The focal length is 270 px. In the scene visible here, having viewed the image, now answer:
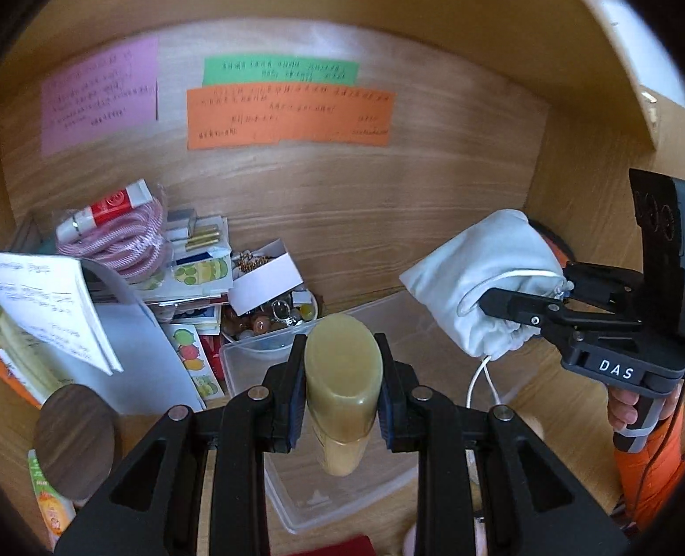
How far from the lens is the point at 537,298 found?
0.13 m

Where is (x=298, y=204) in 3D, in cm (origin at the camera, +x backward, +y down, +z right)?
(-28.3, -8.0, -4.8)

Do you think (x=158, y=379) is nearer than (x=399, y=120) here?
Yes

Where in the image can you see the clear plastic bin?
(364, 500)

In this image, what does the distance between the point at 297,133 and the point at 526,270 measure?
229 millimetres

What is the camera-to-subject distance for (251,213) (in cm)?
26.8

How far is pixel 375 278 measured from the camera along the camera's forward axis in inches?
15.40

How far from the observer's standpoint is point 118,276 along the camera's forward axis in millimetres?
107

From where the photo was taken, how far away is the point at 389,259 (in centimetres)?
38.1

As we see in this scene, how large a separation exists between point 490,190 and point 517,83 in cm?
18.6

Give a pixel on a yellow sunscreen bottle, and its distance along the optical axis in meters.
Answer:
[343,385], 0.073 meters

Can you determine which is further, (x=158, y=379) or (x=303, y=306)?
(x=303, y=306)

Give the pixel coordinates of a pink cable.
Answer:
(122, 249)

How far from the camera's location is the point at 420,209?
0.35 m

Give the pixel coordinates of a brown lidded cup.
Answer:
(74, 438)

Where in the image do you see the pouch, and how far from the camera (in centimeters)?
(483,289), 14.8 centimeters

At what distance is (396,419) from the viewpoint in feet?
0.23

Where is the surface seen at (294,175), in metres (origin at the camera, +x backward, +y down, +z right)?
(-0.261, -0.105, -0.050)

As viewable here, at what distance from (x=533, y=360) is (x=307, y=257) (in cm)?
35.3

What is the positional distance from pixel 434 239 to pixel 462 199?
0.08 metres

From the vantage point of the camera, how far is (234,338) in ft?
0.81

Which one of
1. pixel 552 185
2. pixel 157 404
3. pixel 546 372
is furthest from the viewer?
pixel 552 185
